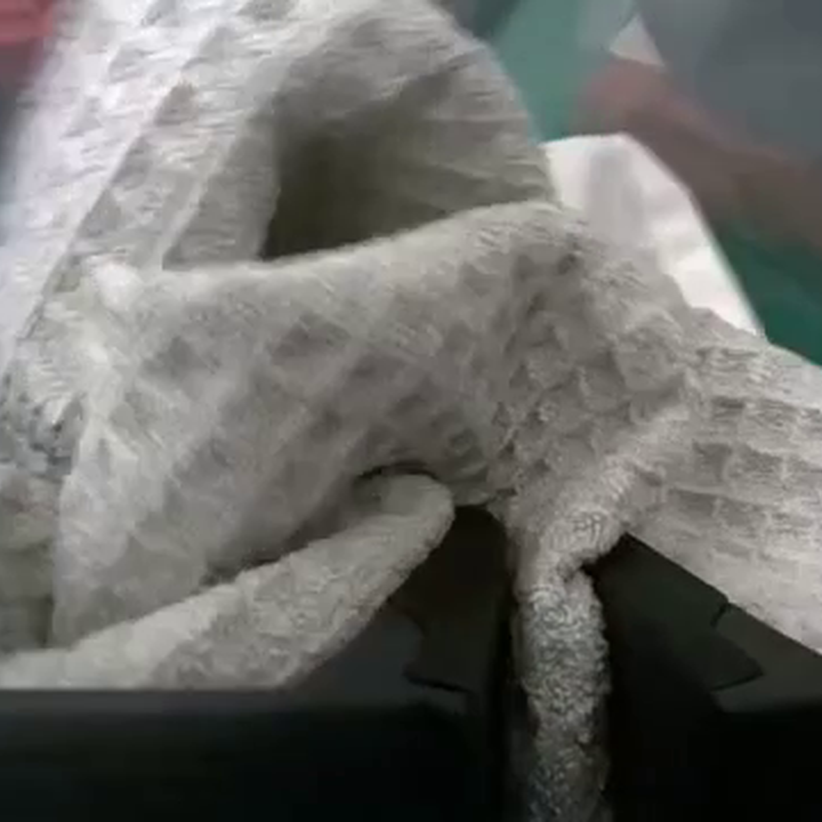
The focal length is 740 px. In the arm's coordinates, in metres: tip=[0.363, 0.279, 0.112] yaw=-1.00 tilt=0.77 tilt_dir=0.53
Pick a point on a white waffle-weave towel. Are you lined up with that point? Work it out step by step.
White waffle-weave towel: at (478, 391)
Where the gripper would land if lowered vertically: (529, 547)
Gap right in the image ~ -0.009 m
Gap up in the image ~ 0.014 m
Image right, in the arm's axes = (cos(yaw), sin(yaw)) = (cos(-1.00), sin(-1.00)) = (0.540, -0.841)
Image up, in the arm's axes = (-sin(yaw), cos(yaw)) = (0.841, 0.540)
Move = gap right * image right + gap up * image up = -0.009 * (0.540, -0.841) + 0.014 * (0.841, 0.540) = (0.007, 0.015) m
Goal = tip + move = (0.363, 0.279) + (0.007, 0.015) = (0.370, 0.294) m
Distance to move = sqrt(0.007**2 + 0.015**2) = 0.017 m
Lined up (within 0.02 m)? 0.017 < 0.02, so yes
